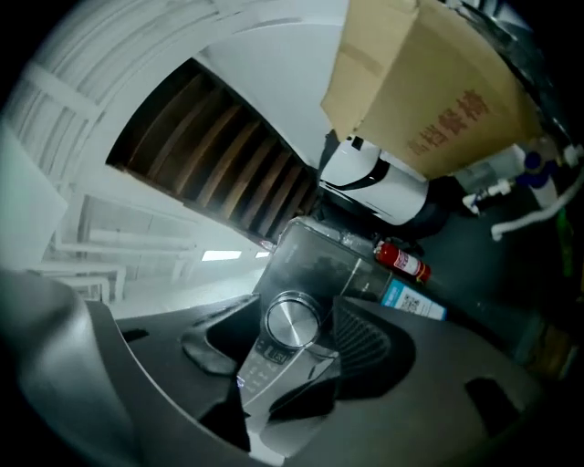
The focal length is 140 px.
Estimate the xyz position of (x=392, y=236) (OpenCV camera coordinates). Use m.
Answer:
(1.001, 0.054, 1.209)

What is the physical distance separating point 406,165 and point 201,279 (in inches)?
123.19

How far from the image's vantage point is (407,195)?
0.749 metres

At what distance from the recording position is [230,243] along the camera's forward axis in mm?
3041

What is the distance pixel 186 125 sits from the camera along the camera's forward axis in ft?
2.840

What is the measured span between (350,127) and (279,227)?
5.542ft

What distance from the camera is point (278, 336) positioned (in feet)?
0.428

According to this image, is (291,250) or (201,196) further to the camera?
(201,196)

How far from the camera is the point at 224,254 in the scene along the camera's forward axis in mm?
2579

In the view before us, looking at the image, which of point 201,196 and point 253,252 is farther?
point 253,252

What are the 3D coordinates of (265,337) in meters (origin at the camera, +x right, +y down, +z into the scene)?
(-0.034, 0.134, 0.148)

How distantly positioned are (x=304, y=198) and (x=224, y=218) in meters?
1.269

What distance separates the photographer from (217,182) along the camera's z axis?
1241 mm

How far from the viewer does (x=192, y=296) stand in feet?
5.582

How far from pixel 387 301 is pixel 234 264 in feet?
13.067

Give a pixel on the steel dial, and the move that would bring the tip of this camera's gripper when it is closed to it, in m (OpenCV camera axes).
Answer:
[293, 321], offset (0.007, 0.042, 0.024)

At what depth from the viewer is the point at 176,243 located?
1479mm

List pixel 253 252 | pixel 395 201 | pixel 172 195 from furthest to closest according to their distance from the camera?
pixel 253 252
pixel 172 195
pixel 395 201
